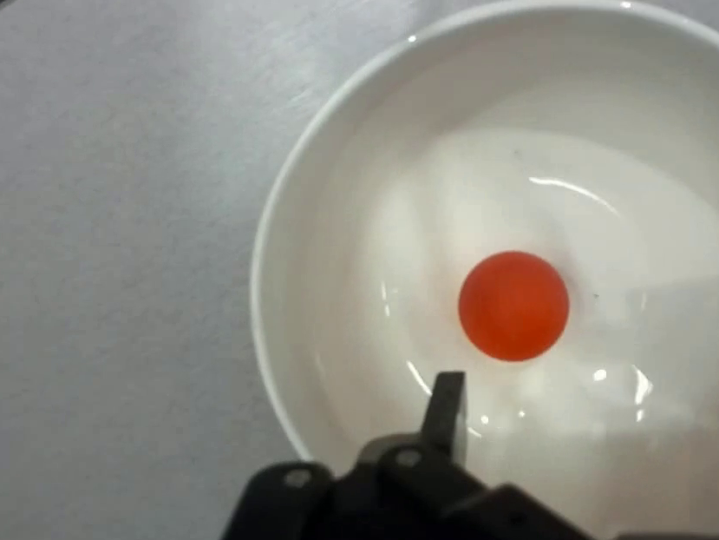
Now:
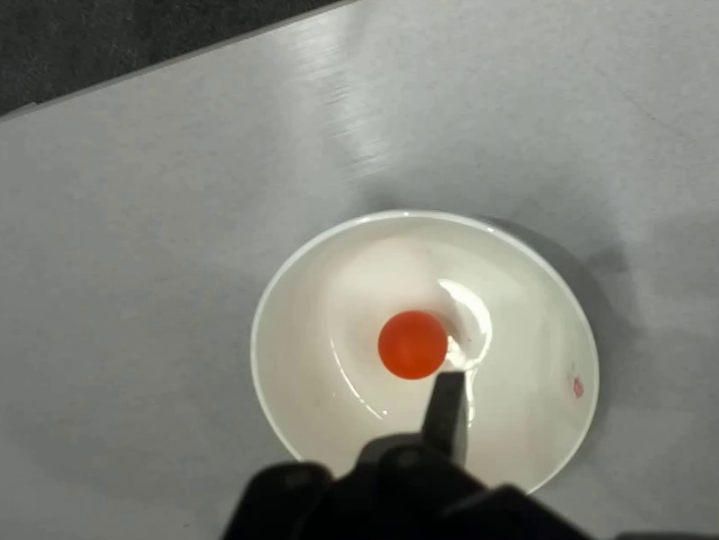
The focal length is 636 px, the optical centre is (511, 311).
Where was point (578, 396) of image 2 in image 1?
out of view
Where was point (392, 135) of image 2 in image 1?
out of view
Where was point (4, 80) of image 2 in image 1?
hidden
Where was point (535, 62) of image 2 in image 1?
out of view
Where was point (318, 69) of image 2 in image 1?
out of view
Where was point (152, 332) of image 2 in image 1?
[126, 369]
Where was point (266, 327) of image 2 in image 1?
[276, 284]
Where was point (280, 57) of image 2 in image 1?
out of view
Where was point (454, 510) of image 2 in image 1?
on the gripper
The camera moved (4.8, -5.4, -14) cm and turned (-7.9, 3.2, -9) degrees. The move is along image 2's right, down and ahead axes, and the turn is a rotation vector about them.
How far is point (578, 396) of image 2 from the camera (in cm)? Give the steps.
In image 1: out of view, so can't triangulate
Estimated depth ~ 33.4 cm
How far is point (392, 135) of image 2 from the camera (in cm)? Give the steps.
In image 1: out of view, so can't triangulate
Estimated depth ~ 34.9 cm
